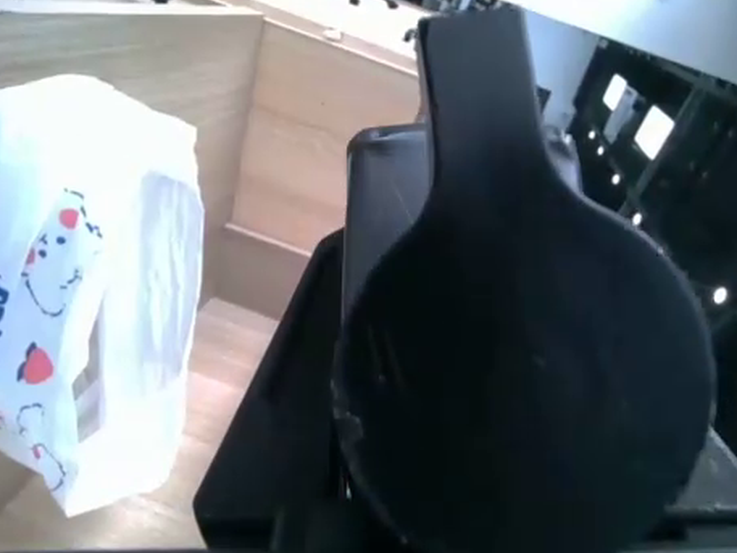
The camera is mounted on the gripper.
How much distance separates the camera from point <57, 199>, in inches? 13.8
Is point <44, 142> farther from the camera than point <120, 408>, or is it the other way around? point <120, 408>
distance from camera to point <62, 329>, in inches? 14.2
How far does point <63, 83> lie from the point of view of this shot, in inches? 14.8
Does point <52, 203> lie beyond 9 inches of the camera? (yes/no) Yes
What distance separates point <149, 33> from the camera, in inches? 19.6
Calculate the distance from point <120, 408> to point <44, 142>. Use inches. 11.4
